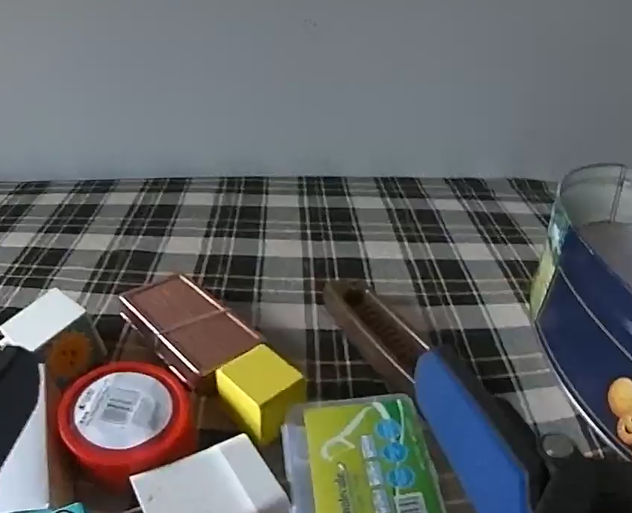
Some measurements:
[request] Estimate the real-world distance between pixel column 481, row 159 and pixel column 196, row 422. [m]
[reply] Just about 0.362 m.
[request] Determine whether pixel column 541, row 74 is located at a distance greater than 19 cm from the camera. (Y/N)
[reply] Y
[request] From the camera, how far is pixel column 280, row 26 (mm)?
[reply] I'd estimate 339 mm.
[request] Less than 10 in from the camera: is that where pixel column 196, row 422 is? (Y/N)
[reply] Y
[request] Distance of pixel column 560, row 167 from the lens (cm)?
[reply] That's 43.1 cm.
